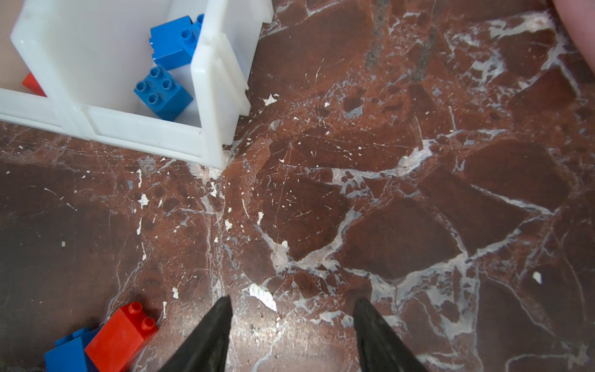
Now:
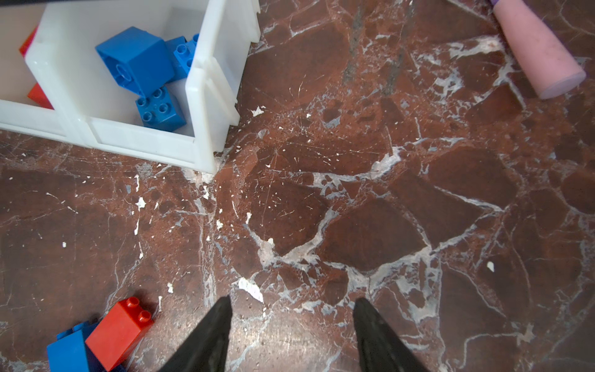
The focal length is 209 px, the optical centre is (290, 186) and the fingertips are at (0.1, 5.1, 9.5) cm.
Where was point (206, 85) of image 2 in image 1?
[215, 65]
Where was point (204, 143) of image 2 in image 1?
[212, 134]
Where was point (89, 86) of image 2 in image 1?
[85, 71]
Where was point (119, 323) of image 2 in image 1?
[120, 330]
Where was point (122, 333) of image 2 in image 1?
[124, 341]
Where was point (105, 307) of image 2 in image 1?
[106, 312]
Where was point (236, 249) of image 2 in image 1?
[247, 252]
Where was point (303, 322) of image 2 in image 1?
[321, 335]
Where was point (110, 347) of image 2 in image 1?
[111, 356]
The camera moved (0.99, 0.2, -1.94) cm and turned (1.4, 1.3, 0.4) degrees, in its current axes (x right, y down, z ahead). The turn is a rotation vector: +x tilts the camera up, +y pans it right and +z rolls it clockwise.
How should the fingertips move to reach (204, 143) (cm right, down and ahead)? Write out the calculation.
In image 1: (212, 134)
Lens distortion: small
With the camera's turn undone = (212, 134) rotated by (-1.4, -1.3, -0.4) degrees = (207, 140)
Disparity in x = 207 - 204 = 3 px, too small to triangulate
Estimated depth ≈ 15.8 cm
Right of the camera ≈ -6.5 cm
Down from the camera ≈ -3.0 cm
Offset = (right, down, depth) - fingertips = (-6.5, -3.0, 15.8) - (0.1, 5.1, 9.5) = (-6.6, -8.1, 6.3) cm
If I closed now, would that point be between the fingertips? no
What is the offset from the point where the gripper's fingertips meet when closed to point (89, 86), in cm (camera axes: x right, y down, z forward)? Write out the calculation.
In image 1: (85, 71)
Lens distortion: small
With the camera's turn undone = (85, 71) rotated by (-1.4, -1.3, -0.4) degrees = (77, 76)
Disparity in x = 77 - 89 = -12 px
Pixels from centre = 77 - 290 = -213 px
Depth = (focal length × move right - pixels from centre × move ahead) / disparity = (209 × 0.99 - (-213) × (-1.94)) / (-12) = (206.91 - 413.22) / (-12) = -206.31 / (-12) = 17.2 cm
Right of the camera ≈ -16.6 cm
Down from the camera ≈ -7.7 cm
Offset = (right, down, depth) - fingertips = (-16.6, -7.7, 17.2) - (0.1, 5.1, 9.5) = (-16.7, -12.8, 7.7) cm
If I closed now, would that point be between the fingertips? no
